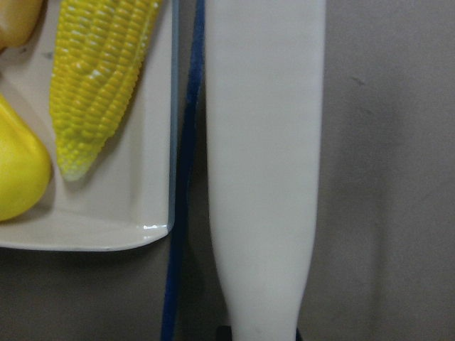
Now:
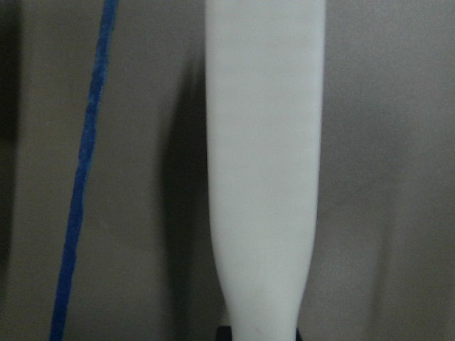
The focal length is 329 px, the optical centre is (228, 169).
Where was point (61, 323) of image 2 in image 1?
[172, 317]
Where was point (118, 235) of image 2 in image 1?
hidden
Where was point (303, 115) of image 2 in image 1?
moved
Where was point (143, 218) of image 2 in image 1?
hidden
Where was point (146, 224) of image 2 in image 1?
hidden
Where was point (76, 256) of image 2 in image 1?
[183, 252]
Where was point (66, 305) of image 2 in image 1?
[176, 299]
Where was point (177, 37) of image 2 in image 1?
hidden
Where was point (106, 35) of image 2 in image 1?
[200, 36]
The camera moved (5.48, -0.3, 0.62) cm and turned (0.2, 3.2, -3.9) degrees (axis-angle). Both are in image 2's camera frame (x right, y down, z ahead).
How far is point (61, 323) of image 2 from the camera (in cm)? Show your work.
Same point in image 1: (172, 317)
Lens distortion: small
Corrected for the turn = (172, 317) rotated by (-0.2, -3.2, 3.9) degrees = (143, 315)
Parallax in x = 143 - 61 = 82 px
Pixels from centre = 143 - 228 = -85 px
Depth = (focal length * move right - pixels from centre * move ahead) / parallax = (329 * 5.48 - (-85) * 0.62) / 82 = (1802.92 - (-52.7)) / 82 = 1855.62 / 82 = 22.6 cm
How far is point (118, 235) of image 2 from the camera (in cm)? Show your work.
Same point in image 1: hidden, so can't triangulate
Depth by eye: about 22.0 cm
